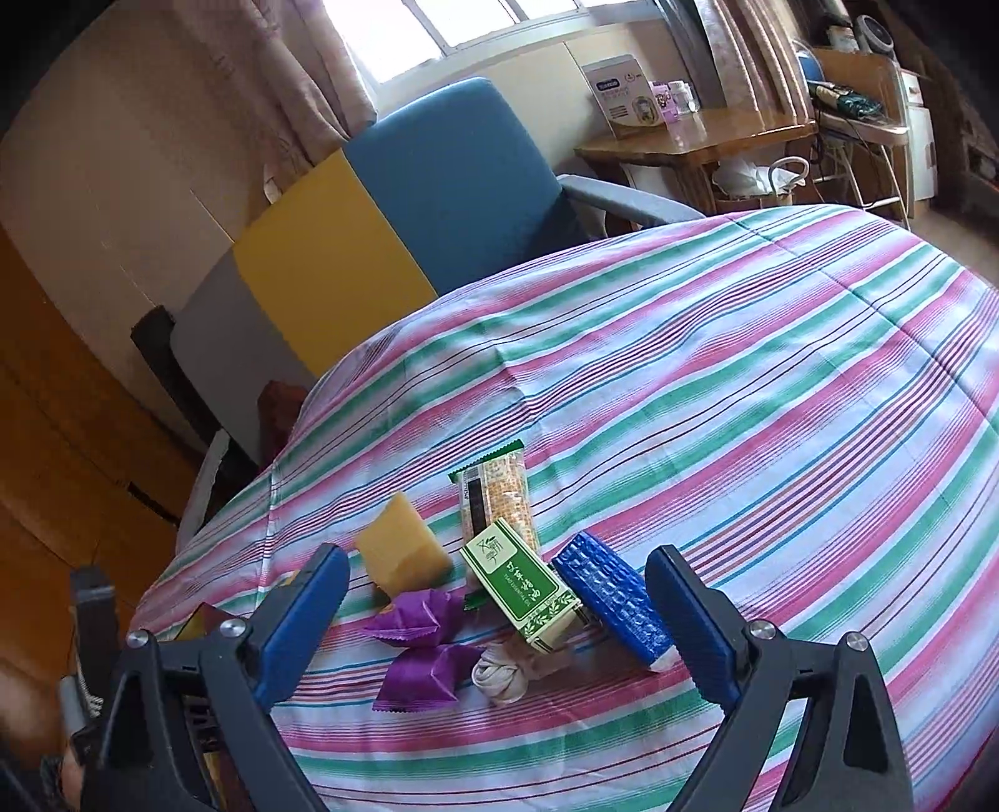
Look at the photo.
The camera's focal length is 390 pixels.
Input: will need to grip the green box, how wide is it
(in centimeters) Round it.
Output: 3 cm.
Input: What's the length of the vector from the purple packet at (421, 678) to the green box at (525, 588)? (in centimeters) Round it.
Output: 8 cm.
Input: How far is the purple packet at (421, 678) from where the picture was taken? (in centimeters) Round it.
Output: 18 cm.
